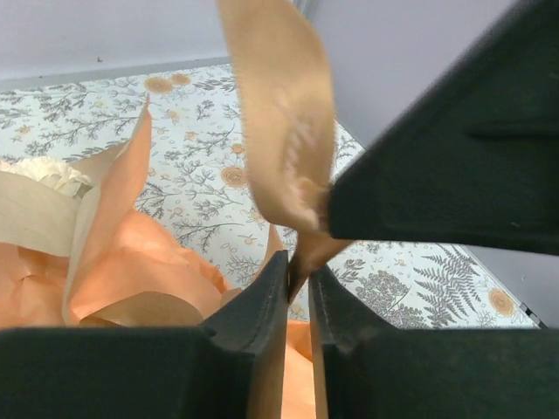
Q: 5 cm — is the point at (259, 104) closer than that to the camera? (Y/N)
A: N
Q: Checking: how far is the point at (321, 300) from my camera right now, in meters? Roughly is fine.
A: 0.10 m
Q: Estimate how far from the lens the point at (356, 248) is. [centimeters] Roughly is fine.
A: 49 cm
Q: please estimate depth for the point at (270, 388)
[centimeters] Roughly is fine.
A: 8 cm
